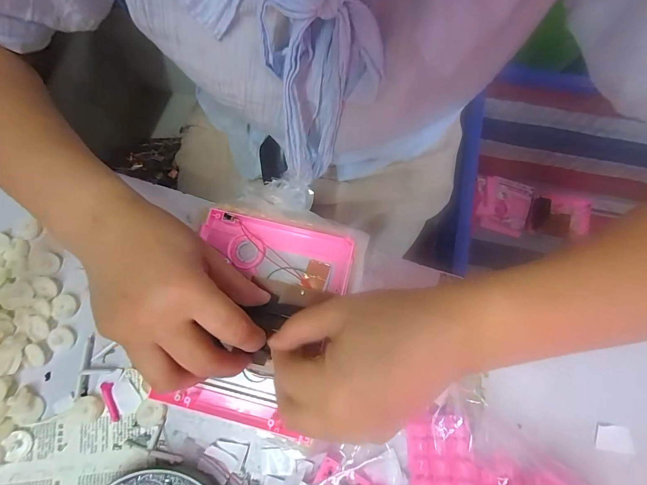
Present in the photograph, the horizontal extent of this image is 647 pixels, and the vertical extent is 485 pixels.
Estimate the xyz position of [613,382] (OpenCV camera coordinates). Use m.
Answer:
(0.261, 0.126, 0.297)

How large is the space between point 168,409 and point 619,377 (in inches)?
16.13

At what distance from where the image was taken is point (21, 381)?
300 millimetres

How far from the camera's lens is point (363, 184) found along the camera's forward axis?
415 millimetres

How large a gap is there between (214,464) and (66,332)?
18.4cm

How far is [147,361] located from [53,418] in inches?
7.44

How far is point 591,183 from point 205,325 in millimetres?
1235

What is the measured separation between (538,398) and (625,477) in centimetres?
8.4

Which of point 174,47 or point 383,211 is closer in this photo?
point 174,47

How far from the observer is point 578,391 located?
291 millimetres

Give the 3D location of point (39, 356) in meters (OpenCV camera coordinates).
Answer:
(-0.262, 0.105, 0.304)

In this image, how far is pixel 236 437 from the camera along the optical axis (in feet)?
0.950

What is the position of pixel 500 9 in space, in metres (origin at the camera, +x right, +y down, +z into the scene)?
(0.091, -0.120, 0.170)

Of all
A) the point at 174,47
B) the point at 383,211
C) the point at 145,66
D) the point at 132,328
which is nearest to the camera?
the point at 132,328

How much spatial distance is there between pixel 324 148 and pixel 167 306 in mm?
182

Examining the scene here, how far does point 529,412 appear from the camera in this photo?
284 mm

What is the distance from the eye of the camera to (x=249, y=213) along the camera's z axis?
0.982 ft

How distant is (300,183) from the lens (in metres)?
0.308

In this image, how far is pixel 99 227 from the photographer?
0.673 feet

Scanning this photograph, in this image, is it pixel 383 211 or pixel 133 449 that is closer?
pixel 133 449

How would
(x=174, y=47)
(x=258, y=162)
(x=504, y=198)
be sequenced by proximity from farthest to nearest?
(x=504, y=198) > (x=258, y=162) > (x=174, y=47)

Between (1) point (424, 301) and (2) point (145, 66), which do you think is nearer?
(1) point (424, 301)

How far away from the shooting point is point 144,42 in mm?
788
